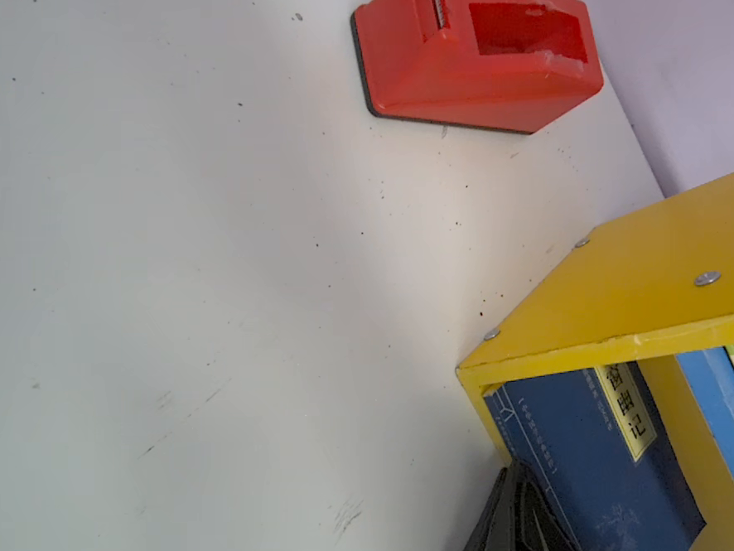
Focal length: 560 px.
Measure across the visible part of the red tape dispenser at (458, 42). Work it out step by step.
Physical size ≈ 15.5 cm
Edge pixels: (353, 30), (598, 58)
Size in the image = √((598 − 353)² + (58 − 30)²) = 247 px
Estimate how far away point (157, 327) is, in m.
0.24
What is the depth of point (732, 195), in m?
0.33
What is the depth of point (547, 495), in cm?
33.2
